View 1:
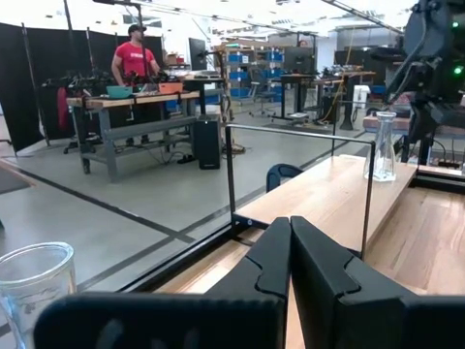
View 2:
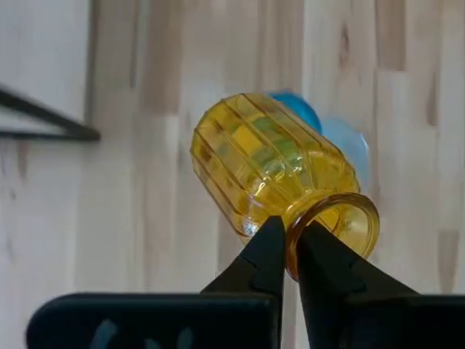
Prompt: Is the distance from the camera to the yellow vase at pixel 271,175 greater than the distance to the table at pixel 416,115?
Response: no

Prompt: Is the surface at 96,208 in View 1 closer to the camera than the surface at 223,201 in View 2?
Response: no

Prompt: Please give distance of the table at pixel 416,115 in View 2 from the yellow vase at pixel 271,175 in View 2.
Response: roughly 1.1 ft

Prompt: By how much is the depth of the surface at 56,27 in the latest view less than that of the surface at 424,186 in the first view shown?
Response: 1.3 ft

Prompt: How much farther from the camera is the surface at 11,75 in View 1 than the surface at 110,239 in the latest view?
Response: 13.0 ft

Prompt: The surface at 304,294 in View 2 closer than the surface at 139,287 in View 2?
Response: yes

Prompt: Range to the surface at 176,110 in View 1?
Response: roughly 14.4 ft

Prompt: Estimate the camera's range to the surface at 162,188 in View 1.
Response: roughly 10.6 ft

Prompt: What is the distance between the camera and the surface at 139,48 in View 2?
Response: roughly 1.0 ft

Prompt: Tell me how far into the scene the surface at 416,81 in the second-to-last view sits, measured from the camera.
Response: roughly 1.4 ft

